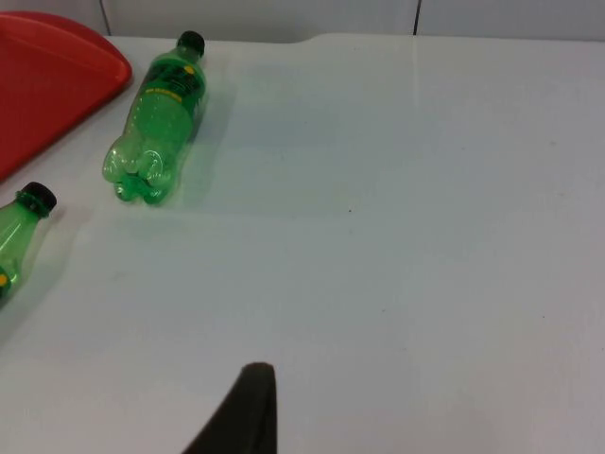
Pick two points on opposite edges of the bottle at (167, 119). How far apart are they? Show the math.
Actual size ≈ 6.0 cm
Edge pixels: (133, 103), (192, 132)
Size in pixels = √((192 − 133)² + (132 − 103)²) = 66 px
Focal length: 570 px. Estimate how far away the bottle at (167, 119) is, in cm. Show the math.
Distance = focal length × actual size ÷ size in pixels = 570 × 6.0 ÷ 66 = 51.8 cm
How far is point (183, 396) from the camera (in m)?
0.411
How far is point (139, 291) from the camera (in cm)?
47.2
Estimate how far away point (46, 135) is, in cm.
58.6
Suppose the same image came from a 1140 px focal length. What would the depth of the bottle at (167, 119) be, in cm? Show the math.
Distance = focal length × actual size ÷ size in pixels = 1140 × 6.0 ÷ 66 = 103.6 cm
